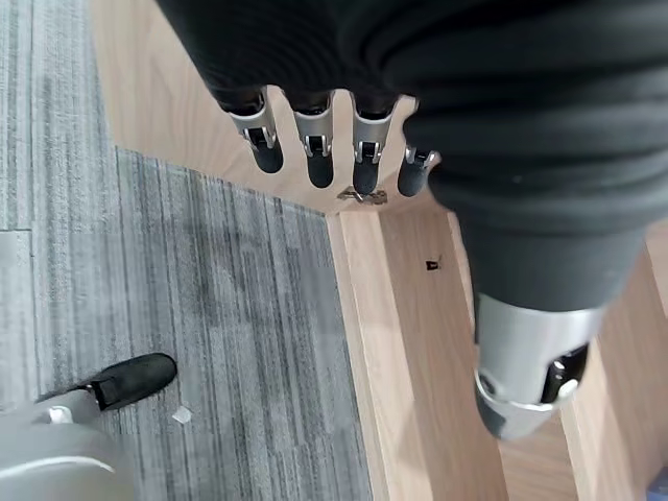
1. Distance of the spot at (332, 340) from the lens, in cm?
72.5
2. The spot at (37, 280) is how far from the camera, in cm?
49.6
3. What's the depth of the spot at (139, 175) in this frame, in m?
0.590
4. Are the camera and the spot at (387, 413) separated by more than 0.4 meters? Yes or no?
yes
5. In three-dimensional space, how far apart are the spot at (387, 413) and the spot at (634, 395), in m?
0.402
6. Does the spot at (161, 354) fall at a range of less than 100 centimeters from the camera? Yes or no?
yes
